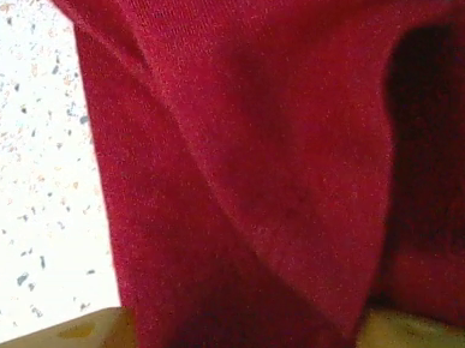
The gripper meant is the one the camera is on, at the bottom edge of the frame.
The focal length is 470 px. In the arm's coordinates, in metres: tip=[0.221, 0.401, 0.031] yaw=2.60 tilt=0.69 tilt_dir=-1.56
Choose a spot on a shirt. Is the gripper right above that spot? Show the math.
Shirt: at (261, 225)
Spot straight below the gripper: (263, 320)
Error right in the picture ≈ 0.004 m
Error up in the picture ≈ 0.021 m
Picture right, in the arm's axes = (cos(yaw), sin(yaw)) = (cos(2.60), sin(2.60)) = (-0.857, 0.516)
Picture up, in the arm's axes = (-sin(yaw), cos(yaw)) = (-0.516, -0.857)
Move = error right × picture right + error up × picture up = 0.004 × (-0.857, 0.516) + 0.021 × (-0.516, -0.857) = (-0.014, -0.016) m
Target = tip + move = (0.221, 0.401) + (-0.014, -0.016) = (0.207, 0.385) m
Distance to move = √((-0.014)² + (-0.016)²) = 0.021 m
Lined up (within 0.02 m)? 0.021 ≥ 0.02, so no
